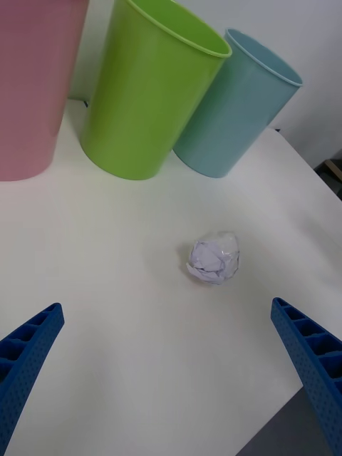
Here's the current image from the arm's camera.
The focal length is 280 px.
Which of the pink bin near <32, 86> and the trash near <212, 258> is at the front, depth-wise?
the pink bin
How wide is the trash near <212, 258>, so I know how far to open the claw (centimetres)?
6.7 centimetres
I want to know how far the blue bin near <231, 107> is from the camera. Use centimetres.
47.9 centimetres
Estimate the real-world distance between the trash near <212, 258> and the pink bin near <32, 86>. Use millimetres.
283 millimetres
